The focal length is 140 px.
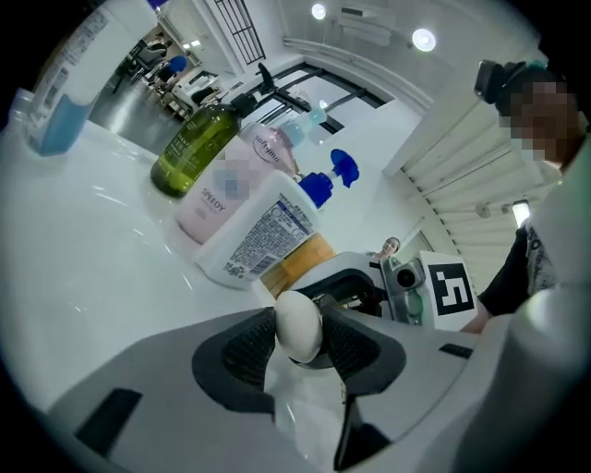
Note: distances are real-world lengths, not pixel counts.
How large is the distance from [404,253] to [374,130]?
2441 mm

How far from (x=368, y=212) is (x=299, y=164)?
147.4 cm

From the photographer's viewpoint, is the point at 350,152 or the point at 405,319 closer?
the point at 405,319

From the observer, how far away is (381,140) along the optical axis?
6.965 feet

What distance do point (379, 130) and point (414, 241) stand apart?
89.06 inches

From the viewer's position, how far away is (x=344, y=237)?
2.213 meters

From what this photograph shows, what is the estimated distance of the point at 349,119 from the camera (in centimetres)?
255.4

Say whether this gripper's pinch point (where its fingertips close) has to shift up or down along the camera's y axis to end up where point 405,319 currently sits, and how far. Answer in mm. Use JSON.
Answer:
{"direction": "down", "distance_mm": 23}

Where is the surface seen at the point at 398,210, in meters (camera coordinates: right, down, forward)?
(1.711, -0.517, 2.070)

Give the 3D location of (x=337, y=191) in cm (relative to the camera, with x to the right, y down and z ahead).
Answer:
(66.3, -82.3, 224.7)

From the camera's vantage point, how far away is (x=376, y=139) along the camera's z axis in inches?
84.30

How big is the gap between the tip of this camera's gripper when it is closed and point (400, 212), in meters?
2.667

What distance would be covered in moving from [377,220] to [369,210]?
0.209 metres

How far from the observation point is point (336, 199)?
2.247 meters

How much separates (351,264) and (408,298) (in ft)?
0.225

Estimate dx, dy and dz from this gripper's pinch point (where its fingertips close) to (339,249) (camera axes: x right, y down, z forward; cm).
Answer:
(66.1, 10.3, 211.4)

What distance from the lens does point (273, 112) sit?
2820 millimetres

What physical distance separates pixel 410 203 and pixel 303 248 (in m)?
2.042

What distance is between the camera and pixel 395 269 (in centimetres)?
12.7

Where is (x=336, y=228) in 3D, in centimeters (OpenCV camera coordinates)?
(62.7, -19.1, 223.8)

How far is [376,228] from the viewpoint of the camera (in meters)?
2.135

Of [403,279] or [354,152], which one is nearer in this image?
[403,279]

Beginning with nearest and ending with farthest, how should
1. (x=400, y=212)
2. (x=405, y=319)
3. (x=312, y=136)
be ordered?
1. (x=405, y=319)
2. (x=400, y=212)
3. (x=312, y=136)

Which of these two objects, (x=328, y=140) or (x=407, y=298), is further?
(x=328, y=140)

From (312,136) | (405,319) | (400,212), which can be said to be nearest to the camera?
(405,319)

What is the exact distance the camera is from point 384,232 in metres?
2.113
